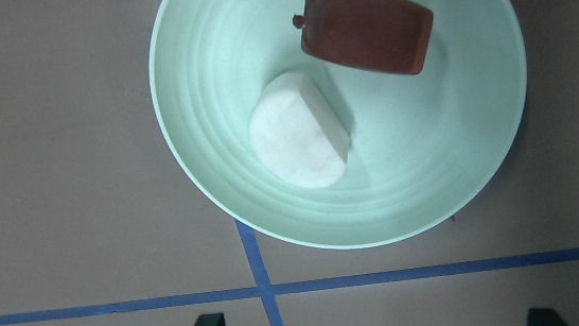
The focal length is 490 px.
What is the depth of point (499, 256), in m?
0.330
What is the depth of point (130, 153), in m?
0.313
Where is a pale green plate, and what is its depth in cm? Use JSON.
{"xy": [434, 131], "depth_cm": 28.5}
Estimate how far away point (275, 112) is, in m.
0.247
